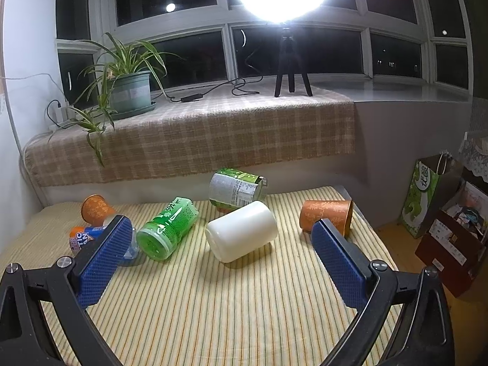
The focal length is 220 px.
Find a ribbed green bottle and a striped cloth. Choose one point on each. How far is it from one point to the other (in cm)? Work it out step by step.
Ribbed green bottle: pixel (168, 229), depth ≈ 32.6 cm
Striped cloth: pixel (219, 307), depth ≈ 23.6 cm
Gap in the image plane ≈ 11.7 cm
Depth gap = 32.6 - 23.6 = 9.0 cm
Distance = sqrt(gap in the image plane^2 + depth gap^2) = sqrt(11.7^2 + 9.0^2) = 14.8 cm
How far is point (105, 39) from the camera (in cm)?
98.7
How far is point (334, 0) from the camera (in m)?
0.949
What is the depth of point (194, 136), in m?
0.448
